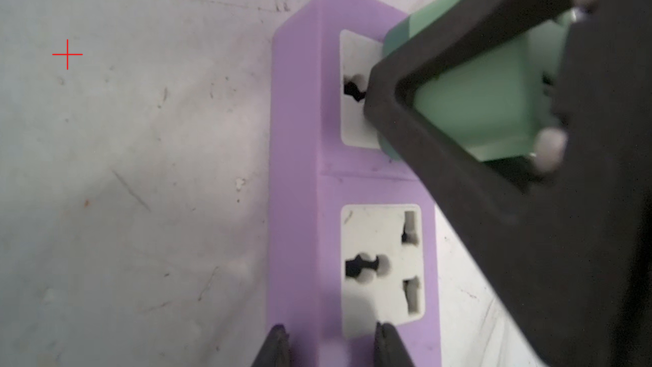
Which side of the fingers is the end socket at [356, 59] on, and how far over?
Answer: Right 8 mm.
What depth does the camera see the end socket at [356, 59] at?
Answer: 105 mm.
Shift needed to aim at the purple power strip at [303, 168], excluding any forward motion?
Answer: Left 8 mm, up 40 mm.
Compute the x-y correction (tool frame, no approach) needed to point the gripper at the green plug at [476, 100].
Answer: Right 33 mm, up 63 mm.
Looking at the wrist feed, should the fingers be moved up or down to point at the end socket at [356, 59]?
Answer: Up.
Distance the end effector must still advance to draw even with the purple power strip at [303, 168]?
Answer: 24 mm.
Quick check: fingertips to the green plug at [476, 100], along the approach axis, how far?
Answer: 13 mm.
